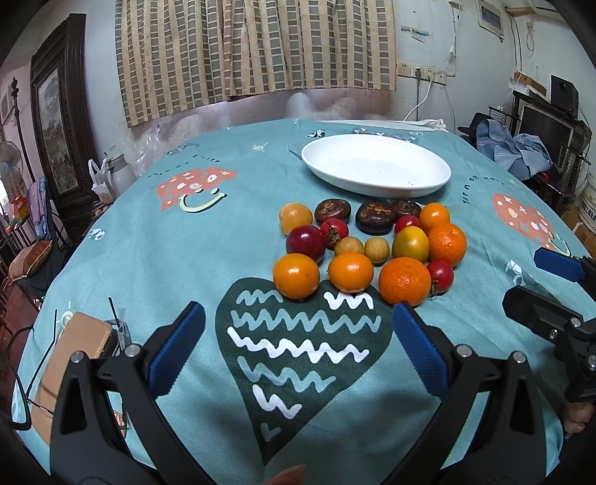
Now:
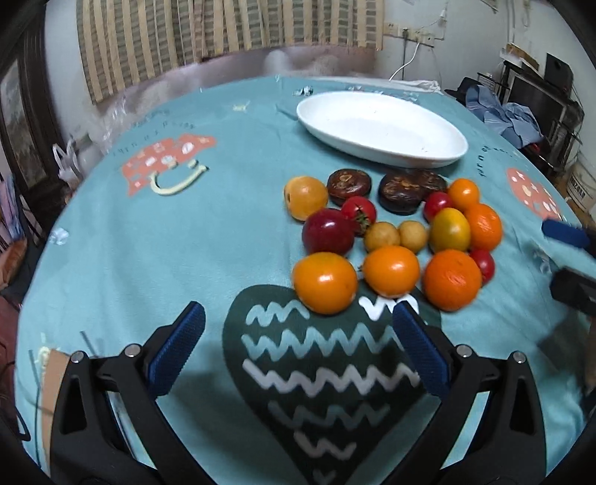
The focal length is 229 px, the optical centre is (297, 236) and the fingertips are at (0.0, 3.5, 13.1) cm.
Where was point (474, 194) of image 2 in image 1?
[442, 216]
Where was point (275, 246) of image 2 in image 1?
[269, 253]
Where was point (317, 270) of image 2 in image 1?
[288, 264]
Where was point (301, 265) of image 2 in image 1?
[278, 260]
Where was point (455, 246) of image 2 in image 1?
[410, 255]
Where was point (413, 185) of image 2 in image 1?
[385, 210]
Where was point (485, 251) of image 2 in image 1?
[446, 262]
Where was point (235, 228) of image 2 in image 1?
[241, 239]
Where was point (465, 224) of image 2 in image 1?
[423, 238]
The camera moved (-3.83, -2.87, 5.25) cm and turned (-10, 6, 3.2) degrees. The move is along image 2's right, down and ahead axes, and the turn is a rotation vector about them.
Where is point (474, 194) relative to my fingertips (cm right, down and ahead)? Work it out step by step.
Same point in image 1: (442, 216)
Lens distortion: too large to triangulate
Estimated depth: about 17.3 cm
Right of the camera: about 17.3 cm
Down from the camera: about -4.1 cm
Offset = (right, down, depth) - fingertips = (17.3, -4.1, 17.3) - (0.0, 3.5, 13.1) = (17.3, -7.6, 4.2) cm
Between the fingers? no
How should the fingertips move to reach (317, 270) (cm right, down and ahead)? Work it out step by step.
Same point in image 1: (288, 264)
Lens distortion: small
Corrected for the turn = (288, 264) rotated by (10, -6, -3.2) degrees = (264, 225)
Parallax in x = 264 - 317 = -53 px
Pixels from centre = 264 - 297 = -33 px
Depth = (focal length * move right - pixels from centre * move ahead) / parallax = (229 * (-3.83) - (-33) * 5.25) / (-53) = (-877.07 - (-173.25)) / (-53) = -703.82 / (-53) = 13.3 cm
Right of the camera = (x - centre x) * depth / focal length = (317 - 297) * 13.3 / 229 = 1.2 cm
Down from the camera = (y - centre y) * depth / focal length = (270 - 236) * 13.3 / 229 = 2.0 cm
Offset = (right, down, depth) - fingertips = (1.2, 2.0, 13.3) - (0.0, 3.5, 13.1) = (1.2, -1.5, 0.2) cm
Between the fingers? maybe
